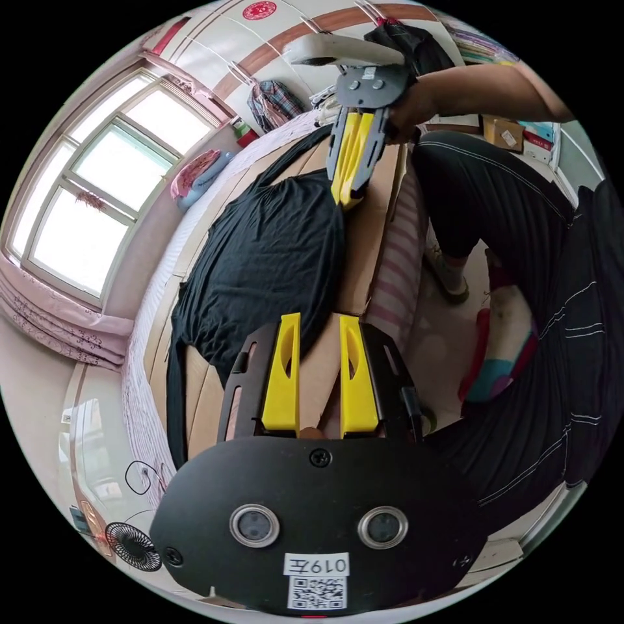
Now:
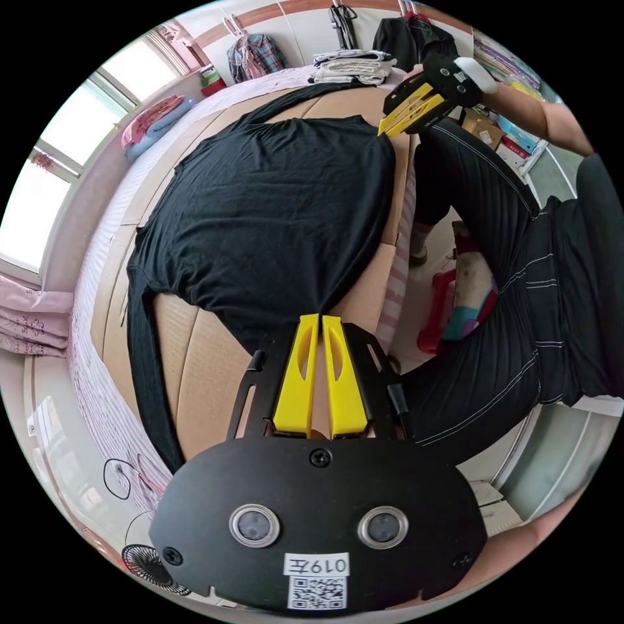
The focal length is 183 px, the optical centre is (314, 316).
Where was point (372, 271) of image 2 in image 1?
[325, 347]
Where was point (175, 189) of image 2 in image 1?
[207, 251]
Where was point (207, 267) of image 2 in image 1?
[215, 328]
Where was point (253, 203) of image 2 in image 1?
[248, 274]
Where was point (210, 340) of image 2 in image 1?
[212, 389]
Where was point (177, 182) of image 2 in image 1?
[209, 244]
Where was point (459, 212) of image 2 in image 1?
[483, 237]
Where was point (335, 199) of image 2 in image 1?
[304, 267]
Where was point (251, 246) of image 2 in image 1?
[241, 316]
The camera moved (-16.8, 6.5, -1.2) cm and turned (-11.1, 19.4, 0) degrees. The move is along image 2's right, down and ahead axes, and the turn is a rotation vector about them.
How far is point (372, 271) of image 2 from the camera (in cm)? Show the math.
In image 1: (325, 347)
Lens distortion: small
With the camera's turn undone = (325, 347) rotated by (11.1, -19.4, 0) degrees = (262, 311)
Parallax in x = 262 − 372 = -110 px
Pixels from centre = 262 − 314 = -52 px
Depth = (focal length × move right − pixels from centre × move ahead) / parallax = (183 × (-16.8) − (-52) × (-1.2)) / (-110) = (-3074.4 − 62.4) / (-110) = -3136.8 / (-110) = 28.5 cm
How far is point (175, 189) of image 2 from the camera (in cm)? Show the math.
In image 1: (207, 251)
Lens distortion: too large to triangulate
Depth ≈ 45.1 cm
